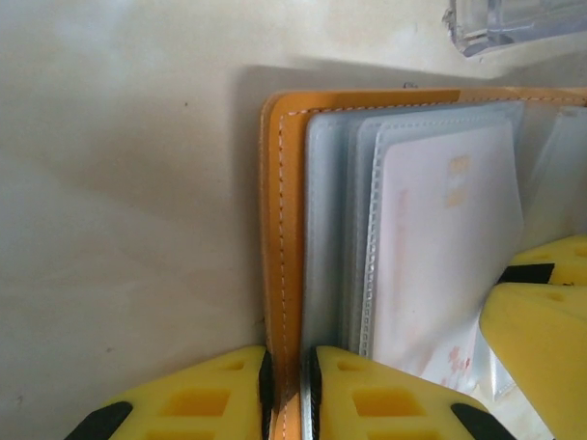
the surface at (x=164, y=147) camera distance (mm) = 68
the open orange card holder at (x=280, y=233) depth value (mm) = 76
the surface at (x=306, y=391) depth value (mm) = 89
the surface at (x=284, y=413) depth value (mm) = 88
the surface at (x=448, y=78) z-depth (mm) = 99
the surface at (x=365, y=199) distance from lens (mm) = 76
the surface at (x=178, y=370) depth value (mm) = 81
